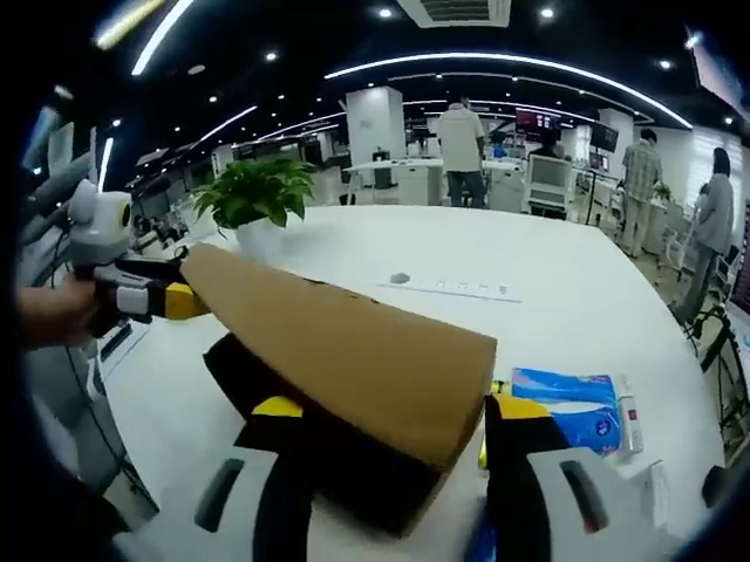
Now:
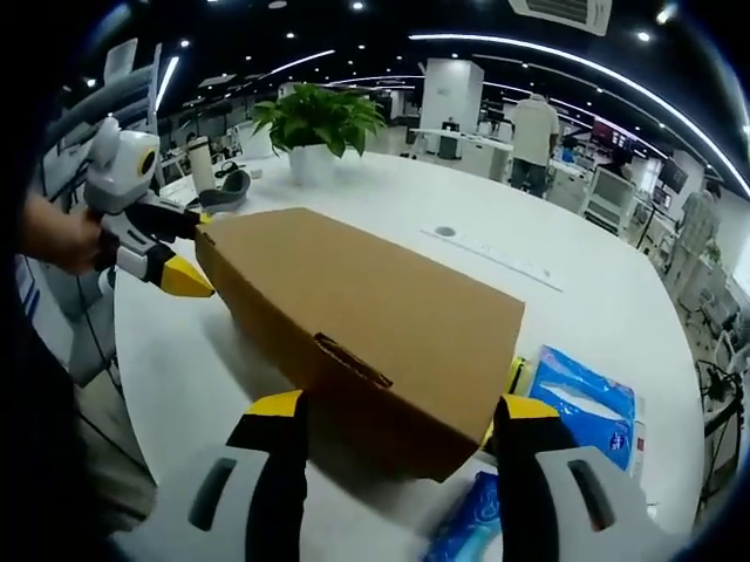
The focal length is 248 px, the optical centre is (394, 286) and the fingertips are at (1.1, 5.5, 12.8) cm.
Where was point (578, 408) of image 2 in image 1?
[557, 413]
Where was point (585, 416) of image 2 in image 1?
[566, 417]
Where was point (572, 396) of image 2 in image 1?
[549, 404]
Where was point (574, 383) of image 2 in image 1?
[549, 393]
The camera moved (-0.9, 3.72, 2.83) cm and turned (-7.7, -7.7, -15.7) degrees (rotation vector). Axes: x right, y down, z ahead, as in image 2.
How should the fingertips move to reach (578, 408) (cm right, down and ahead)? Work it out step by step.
Match in image 1: (557, 413)
Lens distortion: too large to triangulate
Depth ~ 14.3 cm
Right of the camera ~ 15.2 cm
Down from the camera ~ 10.1 cm
Offset = (right, down, depth) - fingertips = (15.2, 10.1, 14.3) - (1.1, 5.5, 12.8) = (14.1, 4.6, 1.5) cm
Is that point where the fingertips would close? no
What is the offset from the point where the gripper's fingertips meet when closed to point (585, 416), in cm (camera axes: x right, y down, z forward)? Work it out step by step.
Match in image 1: (566, 417)
Lens distortion: too large to triangulate
Depth ~ 13.6 cm
Right of the camera ~ 15.7 cm
Down from the camera ~ 10.7 cm
Offset = (right, down, depth) - fingertips = (15.7, 10.7, 13.6) - (1.1, 5.5, 12.8) = (14.6, 5.2, 0.8) cm
Is that point where the fingertips would close? no
